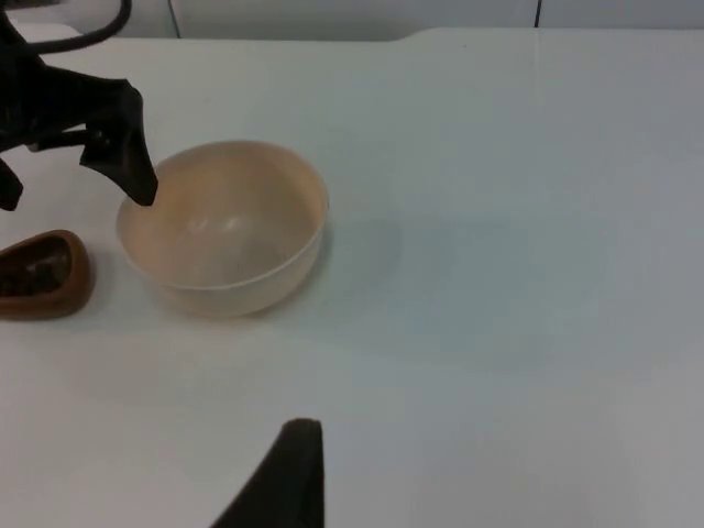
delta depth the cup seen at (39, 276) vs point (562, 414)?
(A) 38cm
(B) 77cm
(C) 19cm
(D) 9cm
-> D
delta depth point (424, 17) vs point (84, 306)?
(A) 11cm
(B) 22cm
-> B
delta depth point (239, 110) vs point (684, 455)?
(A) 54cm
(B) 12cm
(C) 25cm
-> C
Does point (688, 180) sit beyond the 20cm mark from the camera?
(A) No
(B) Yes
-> B
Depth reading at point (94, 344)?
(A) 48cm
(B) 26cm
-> A
